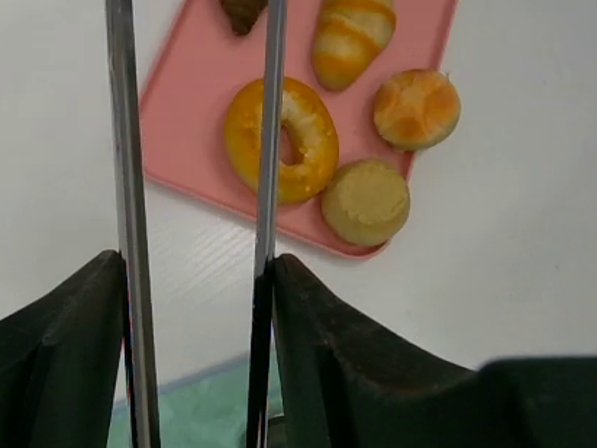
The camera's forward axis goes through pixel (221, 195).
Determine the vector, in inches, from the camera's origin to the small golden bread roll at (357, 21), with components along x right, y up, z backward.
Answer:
(4.2, 5.4, -17.5)
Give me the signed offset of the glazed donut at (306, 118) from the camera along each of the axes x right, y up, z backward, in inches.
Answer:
(2.5, 2.2, -16.5)
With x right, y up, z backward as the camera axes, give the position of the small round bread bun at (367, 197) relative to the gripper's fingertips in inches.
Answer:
(4.3, 0.6, -10.1)
